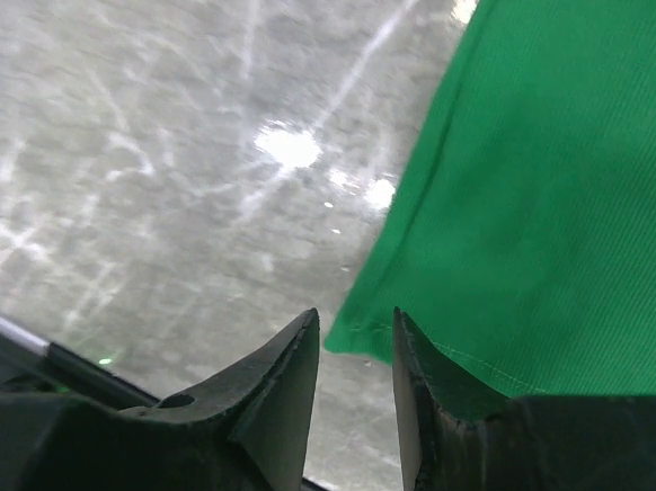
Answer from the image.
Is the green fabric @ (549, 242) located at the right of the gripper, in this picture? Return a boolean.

true

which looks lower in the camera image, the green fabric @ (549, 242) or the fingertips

the fingertips

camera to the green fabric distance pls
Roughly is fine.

6 inches

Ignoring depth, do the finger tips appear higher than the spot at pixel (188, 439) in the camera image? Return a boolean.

true

